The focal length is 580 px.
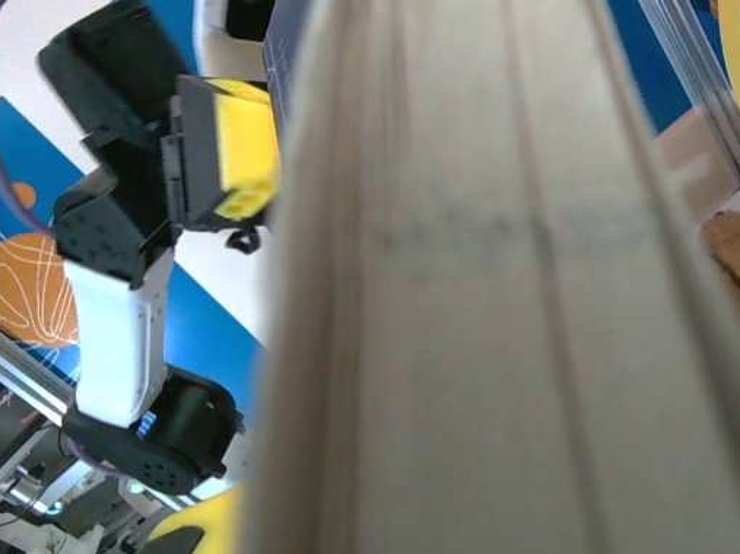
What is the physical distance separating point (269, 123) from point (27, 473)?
0.967 m

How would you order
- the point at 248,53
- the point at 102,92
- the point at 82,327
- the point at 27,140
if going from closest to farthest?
the point at 248,53 → the point at 102,92 → the point at 82,327 → the point at 27,140

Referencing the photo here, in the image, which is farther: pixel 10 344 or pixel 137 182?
pixel 10 344

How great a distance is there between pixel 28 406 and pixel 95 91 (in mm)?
729

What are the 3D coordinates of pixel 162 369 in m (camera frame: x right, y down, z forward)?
(-0.177, 0.079, 0.503)

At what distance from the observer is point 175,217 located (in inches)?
10.27

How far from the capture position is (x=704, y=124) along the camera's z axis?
871mm

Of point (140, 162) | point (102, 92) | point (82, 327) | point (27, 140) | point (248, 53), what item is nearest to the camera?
point (248, 53)

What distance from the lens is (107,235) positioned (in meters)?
0.363

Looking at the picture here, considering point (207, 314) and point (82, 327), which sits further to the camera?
point (207, 314)

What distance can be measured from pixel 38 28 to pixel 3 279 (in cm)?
31.8

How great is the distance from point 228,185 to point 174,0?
0.602 meters

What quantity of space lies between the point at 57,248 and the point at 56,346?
1.609ft

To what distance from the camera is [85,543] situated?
1.334m

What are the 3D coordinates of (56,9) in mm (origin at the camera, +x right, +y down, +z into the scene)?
(-368, -315, 680)

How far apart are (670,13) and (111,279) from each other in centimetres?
81.7

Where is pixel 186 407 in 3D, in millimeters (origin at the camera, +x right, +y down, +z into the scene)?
(-163, 116, 525)

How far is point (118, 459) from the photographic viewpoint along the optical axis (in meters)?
0.512

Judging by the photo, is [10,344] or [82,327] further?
[10,344]

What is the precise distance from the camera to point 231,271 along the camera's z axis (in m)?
0.820

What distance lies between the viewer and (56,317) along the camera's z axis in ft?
2.597

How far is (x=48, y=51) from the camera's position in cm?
30.7

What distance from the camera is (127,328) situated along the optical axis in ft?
1.397
